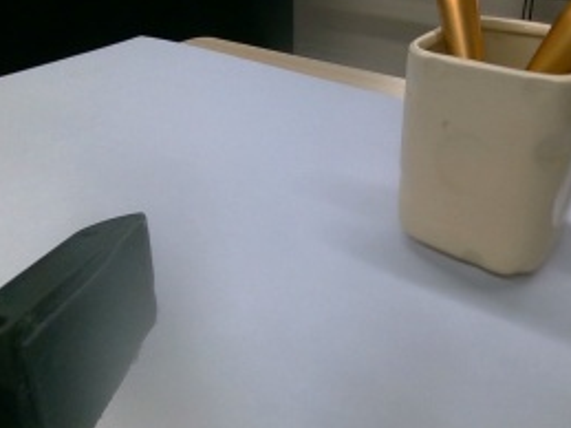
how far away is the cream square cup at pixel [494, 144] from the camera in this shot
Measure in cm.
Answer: about 19.6 centimetres
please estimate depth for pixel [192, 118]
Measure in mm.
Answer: about 429 millimetres
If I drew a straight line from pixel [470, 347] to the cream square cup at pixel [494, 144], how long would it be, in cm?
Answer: about 8.9 centimetres
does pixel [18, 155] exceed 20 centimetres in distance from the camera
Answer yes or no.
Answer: yes
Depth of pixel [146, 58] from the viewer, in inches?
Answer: about 23.0 inches
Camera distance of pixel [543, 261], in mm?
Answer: about 232 millimetres
